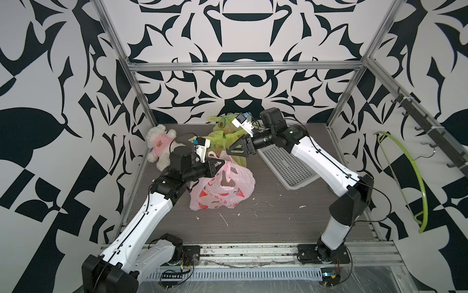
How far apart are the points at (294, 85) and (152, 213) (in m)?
0.953
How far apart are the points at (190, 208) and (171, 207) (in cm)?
31.3
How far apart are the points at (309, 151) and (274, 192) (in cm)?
46.3
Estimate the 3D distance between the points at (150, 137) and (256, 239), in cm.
75.5
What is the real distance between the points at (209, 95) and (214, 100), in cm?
4.7
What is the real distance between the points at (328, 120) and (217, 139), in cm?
81.9
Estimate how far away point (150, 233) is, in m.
0.464
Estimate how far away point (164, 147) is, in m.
1.003
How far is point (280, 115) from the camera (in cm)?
60.0
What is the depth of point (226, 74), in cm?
100.8
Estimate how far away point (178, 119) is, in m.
1.240
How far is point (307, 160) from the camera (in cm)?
53.5
